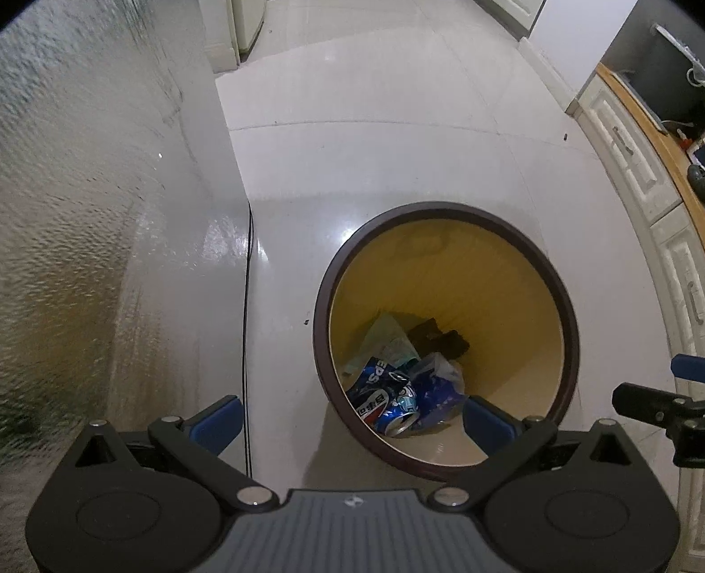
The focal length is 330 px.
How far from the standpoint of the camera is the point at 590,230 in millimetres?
665

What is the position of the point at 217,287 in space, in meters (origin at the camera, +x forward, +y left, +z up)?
(0.339, 0.145, 0.001)

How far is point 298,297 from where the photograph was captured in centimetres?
53.6

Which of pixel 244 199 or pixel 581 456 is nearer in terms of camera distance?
pixel 581 456

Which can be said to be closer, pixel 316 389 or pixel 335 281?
pixel 335 281

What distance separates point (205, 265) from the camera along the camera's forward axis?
291 millimetres

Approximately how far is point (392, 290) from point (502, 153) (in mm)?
548

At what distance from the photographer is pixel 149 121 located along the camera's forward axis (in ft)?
0.517

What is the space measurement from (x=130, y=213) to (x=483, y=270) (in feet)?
1.135

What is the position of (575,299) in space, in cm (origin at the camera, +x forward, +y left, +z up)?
(58.8, -46.8, -1.4)

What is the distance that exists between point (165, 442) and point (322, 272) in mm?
485

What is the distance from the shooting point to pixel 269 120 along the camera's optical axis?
688 millimetres

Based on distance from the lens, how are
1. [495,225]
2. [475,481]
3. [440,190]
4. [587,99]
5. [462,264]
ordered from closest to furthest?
1. [475,481]
2. [495,225]
3. [462,264]
4. [440,190]
5. [587,99]

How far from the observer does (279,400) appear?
47.3cm

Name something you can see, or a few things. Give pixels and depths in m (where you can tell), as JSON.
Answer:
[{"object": "crushed blue Pepsi can", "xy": [385, 402], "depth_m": 0.414}, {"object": "blue-and-clear wrapper", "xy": [436, 381]}, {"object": "wooden counter", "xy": [673, 157]}, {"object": "dark scrap", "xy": [438, 341], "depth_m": 0.496}, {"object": "pale green wrapper", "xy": [390, 336], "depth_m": 0.487}, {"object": "foil-textured wall", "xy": [86, 218], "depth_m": 0.110}]

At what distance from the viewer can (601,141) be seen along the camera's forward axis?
751 millimetres

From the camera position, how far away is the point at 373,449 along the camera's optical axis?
22.0 cm

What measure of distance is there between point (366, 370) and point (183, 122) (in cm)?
36.0
